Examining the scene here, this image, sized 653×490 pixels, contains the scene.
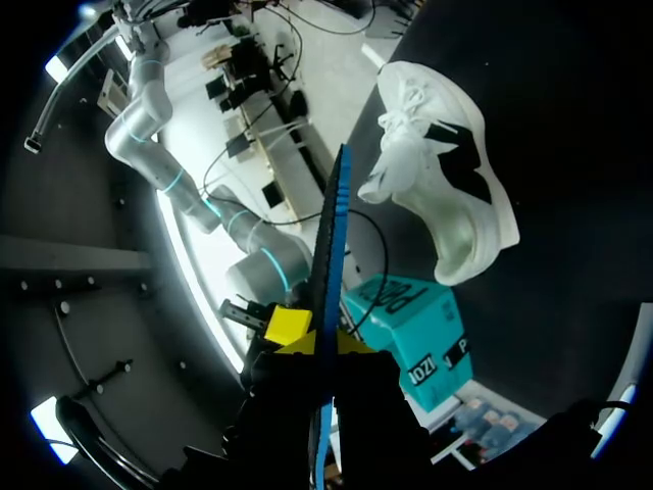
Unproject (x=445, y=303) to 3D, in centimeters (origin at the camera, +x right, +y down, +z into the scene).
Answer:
(23.7, 10.7, 37.7)

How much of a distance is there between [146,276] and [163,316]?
68.3cm

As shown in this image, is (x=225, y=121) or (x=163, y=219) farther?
(x=225, y=121)

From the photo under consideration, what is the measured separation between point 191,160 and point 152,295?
233.1 centimetres

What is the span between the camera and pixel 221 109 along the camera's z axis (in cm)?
235.3

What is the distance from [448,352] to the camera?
37.4 cm

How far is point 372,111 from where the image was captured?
347 mm

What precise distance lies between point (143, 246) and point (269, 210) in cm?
222.2

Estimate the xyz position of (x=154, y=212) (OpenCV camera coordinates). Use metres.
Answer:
(-2.751, -0.602, 2.586)

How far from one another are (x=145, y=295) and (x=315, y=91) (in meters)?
3.565

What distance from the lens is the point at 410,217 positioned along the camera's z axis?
425mm

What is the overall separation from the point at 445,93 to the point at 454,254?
0.623 feet

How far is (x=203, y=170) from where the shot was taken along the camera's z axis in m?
3.006

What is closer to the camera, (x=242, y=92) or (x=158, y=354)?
(x=158, y=354)

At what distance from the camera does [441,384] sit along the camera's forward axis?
36.9 centimetres

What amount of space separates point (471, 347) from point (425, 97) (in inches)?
19.23

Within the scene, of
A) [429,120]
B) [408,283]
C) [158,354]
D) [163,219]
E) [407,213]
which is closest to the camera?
[429,120]

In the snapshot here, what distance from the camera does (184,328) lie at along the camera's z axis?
262.0 centimetres

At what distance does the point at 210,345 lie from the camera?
2.711 meters

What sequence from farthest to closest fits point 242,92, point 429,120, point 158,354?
point 242,92, point 158,354, point 429,120

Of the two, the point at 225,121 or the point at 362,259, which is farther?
the point at 225,121

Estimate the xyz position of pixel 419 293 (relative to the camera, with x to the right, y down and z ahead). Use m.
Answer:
(0.203, 0.094, 0.435)

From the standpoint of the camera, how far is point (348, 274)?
329.5cm
